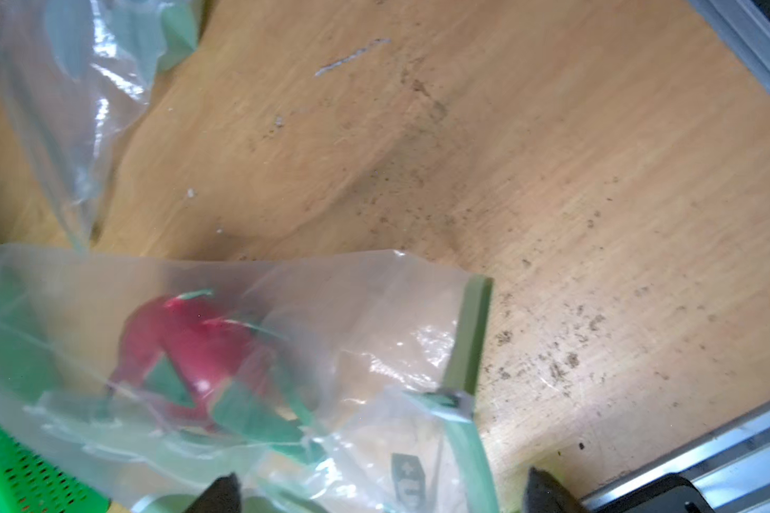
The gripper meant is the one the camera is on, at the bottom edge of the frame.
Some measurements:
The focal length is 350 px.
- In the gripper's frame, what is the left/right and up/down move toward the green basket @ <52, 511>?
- Left by 32.1 centimetres / down by 25.0 centimetres.
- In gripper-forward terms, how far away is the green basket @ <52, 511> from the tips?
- 15.8 centimetres.
